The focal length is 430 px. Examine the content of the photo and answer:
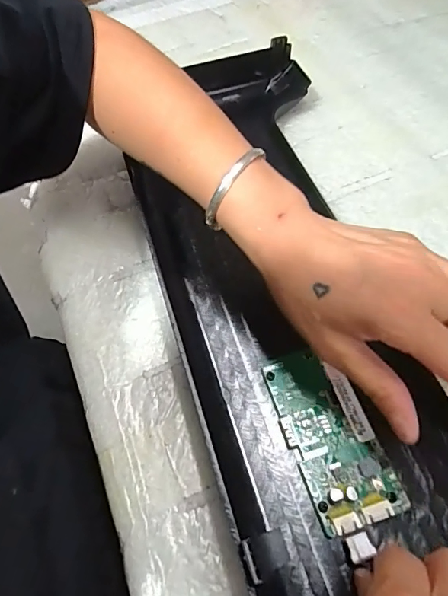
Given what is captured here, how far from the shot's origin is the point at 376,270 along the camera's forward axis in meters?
0.22

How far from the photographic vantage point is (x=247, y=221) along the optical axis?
0.24m

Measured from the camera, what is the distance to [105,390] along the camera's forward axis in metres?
0.28

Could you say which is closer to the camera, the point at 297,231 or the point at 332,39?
the point at 297,231

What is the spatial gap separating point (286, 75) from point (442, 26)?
0.23 meters

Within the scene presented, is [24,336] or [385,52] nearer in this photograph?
[24,336]

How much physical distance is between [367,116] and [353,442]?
296 mm

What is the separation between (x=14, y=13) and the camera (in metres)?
0.21

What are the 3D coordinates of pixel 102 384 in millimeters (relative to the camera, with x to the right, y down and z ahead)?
(-79, 53, 285)

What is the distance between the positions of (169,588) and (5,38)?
29.8cm

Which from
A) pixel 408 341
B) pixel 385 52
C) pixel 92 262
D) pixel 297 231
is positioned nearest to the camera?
pixel 408 341

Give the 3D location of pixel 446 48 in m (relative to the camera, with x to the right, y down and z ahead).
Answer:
(0.243, -0.274, 0.455)

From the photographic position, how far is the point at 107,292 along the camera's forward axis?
317 millimetres

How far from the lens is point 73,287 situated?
0.32m

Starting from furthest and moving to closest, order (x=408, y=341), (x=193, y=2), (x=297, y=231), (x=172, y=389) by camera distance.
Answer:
(x=193, y=2) → (x=172, y=389) → (x=297, y=231) → (x=408, y=341)

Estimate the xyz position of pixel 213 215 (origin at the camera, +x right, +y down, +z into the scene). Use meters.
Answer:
(-0.007, -0.050, 0.253)

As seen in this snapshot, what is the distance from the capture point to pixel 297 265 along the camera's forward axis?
9.01 inches

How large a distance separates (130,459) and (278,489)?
8.7 centimetres

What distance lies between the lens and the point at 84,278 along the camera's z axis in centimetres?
32.0

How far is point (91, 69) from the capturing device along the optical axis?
9.92 inches

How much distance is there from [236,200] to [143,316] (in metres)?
0.11

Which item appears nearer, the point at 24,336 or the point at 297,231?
the point at 297,231

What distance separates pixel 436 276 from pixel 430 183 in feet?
0.61
